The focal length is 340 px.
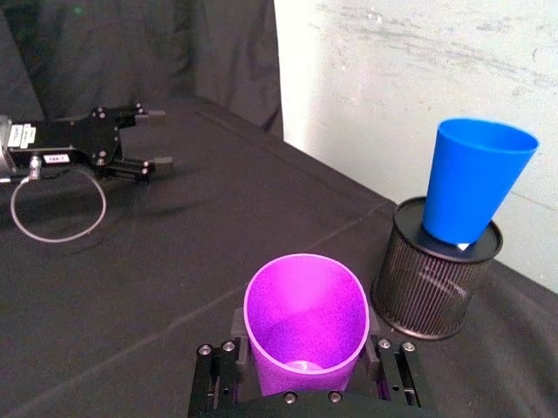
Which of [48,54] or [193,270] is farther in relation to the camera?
[48,54]

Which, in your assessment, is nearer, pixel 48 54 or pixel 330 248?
pixel 330 248

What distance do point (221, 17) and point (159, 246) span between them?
2.097 feet

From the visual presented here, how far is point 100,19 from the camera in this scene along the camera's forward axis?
68.5 cm

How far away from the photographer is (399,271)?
0.941ft

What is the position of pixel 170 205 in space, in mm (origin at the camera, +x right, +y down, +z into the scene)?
(-146, -5, 463)

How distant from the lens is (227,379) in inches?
5.00

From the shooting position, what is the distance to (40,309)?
319mm

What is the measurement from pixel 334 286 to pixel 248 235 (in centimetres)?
26.3

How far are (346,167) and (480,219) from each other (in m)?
0.714

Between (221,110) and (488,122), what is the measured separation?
0.612 metres

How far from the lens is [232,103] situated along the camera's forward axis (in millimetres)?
908

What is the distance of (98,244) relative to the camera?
39.6cm

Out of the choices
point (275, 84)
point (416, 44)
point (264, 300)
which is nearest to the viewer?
point (264, 300)

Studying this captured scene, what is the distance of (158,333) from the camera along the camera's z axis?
30.3 cm

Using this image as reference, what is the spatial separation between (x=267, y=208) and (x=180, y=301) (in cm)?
18.0

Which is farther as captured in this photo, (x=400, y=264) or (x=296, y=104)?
(x=296, y=104)

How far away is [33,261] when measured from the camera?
1.213 ft

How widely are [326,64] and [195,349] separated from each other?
791 millimetres

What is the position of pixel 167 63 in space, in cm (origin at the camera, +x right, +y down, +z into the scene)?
(-25.9, -34.4, 79.9)

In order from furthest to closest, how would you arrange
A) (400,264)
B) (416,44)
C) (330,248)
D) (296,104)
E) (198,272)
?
(296,104)
(416,44)
(330,248)
(198,272)
(400,264)

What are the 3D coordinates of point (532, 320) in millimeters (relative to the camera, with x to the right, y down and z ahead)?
(240, 105, 322)

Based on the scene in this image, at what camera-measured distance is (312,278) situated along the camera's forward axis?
16.7 cm
